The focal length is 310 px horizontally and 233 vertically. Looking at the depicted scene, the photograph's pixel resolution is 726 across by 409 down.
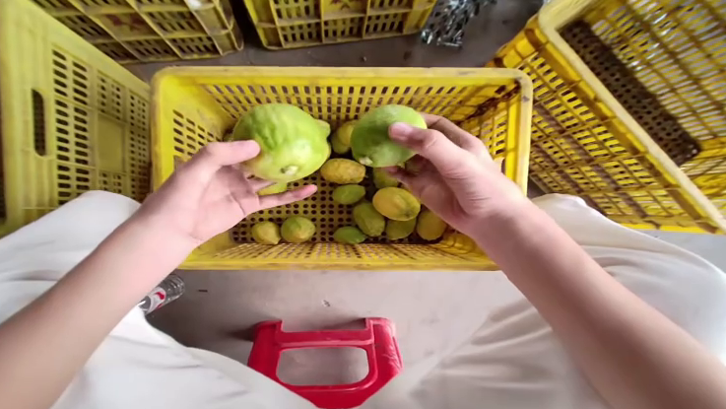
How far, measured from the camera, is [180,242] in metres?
0.21

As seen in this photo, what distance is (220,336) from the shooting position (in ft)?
2.17

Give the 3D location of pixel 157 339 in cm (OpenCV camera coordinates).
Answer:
(-21.4, 18.6, 27.7)

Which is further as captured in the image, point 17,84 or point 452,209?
point 17,84

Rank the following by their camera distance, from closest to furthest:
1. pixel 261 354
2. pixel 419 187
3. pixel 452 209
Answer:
1. pixel 452 209
2. pixel 419 187
3. pixel 261 354

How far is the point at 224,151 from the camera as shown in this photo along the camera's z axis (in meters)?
0.19

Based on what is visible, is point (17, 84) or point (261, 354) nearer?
point (17, 84)

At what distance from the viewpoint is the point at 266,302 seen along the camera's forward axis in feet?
2.12

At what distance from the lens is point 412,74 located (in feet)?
1.40

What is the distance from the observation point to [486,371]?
283 mm

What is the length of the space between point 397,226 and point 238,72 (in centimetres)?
41.6

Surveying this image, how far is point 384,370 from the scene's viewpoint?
477mm

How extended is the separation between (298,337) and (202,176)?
21.04 inches

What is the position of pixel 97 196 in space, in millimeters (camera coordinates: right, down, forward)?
(-371, -16, 395)

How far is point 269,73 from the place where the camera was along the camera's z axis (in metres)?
0.41

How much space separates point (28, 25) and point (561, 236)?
633mm

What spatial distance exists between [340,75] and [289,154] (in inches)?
11.09

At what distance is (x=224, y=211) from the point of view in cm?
23.4

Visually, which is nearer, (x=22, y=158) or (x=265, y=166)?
(x=265, y=166)

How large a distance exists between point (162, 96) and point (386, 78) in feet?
0.96

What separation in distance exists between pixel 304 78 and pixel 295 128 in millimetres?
268

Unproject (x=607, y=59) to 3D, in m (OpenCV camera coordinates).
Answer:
(0.490, -0.382, 0.740)

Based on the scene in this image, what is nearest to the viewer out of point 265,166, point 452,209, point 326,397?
point 265,166
